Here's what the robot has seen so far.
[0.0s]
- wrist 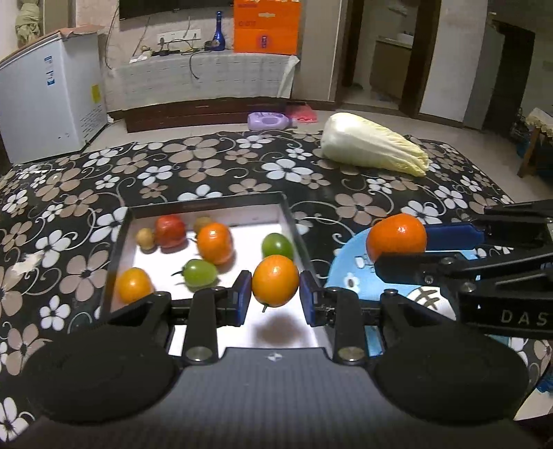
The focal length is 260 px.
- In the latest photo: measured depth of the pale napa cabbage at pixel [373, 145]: 380 mm
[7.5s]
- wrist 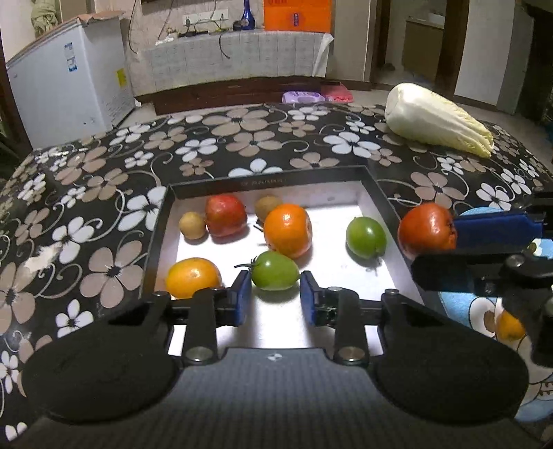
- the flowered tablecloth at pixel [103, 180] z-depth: 286 mm
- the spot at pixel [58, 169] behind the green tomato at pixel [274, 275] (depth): 157 mm
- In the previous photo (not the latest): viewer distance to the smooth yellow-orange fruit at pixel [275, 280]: 146 mm
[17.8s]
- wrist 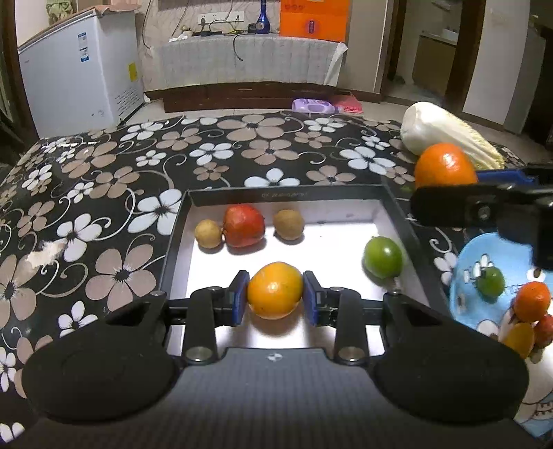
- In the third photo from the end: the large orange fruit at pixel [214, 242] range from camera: 227 mm
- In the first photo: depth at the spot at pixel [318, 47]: 1719 mm
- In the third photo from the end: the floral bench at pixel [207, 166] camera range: 396 mm
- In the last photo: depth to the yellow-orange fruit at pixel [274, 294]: 130 mm
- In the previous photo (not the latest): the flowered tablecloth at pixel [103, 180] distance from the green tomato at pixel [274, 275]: 274 mm
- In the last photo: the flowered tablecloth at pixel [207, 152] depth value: 325 mm
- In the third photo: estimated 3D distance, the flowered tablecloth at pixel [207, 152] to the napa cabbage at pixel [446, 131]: 332 mm
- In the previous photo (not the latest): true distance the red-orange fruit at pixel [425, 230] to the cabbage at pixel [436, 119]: 288 mm
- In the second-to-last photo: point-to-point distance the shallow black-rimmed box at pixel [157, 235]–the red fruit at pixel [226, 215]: 55 mm
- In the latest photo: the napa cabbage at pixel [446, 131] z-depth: 289 mm
